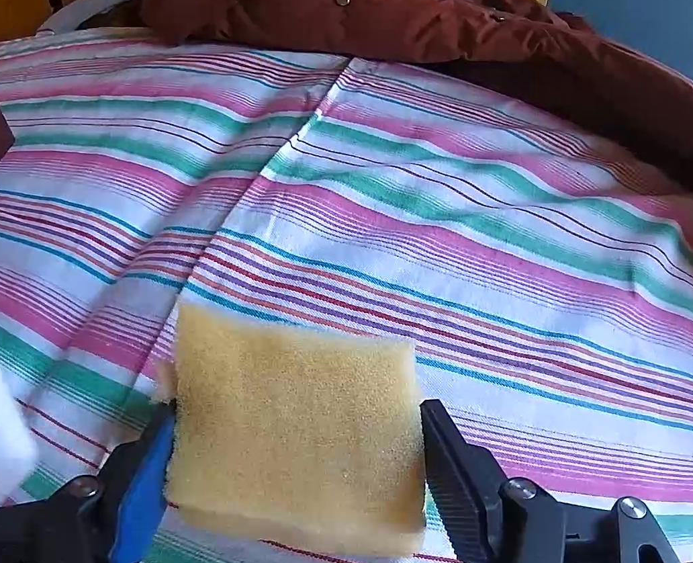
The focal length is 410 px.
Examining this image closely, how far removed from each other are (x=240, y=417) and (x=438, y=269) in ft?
0.40

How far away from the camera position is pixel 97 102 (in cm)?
25.4

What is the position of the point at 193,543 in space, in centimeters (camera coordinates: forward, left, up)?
(11.2, 4.9, -8.8)

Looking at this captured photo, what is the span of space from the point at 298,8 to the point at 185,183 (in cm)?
17.1

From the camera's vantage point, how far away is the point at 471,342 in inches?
6.76

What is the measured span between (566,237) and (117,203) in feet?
0.83

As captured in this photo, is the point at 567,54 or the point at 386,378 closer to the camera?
the point at 386,378

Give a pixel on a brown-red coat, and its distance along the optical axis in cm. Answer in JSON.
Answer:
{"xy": [438, 19], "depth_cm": 27.4}

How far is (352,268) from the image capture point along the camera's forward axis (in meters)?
0.18

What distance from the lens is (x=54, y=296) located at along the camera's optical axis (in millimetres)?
162

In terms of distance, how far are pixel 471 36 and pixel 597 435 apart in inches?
11.33

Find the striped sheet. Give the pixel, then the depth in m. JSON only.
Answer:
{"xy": [438, 239], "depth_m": 0.199}

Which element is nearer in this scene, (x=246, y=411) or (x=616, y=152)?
(x=246, y=411)

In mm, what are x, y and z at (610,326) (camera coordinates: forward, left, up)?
(186, -141, -22)

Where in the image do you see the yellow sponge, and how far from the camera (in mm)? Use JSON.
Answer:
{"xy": [296, 428], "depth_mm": 100}

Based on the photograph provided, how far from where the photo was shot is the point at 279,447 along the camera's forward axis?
0.10m

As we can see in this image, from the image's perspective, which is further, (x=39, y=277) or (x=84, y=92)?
(x=84, y=92)

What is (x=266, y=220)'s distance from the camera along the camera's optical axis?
7.42 inches

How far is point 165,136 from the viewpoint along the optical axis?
0.23 metres

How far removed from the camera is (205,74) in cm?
27.6
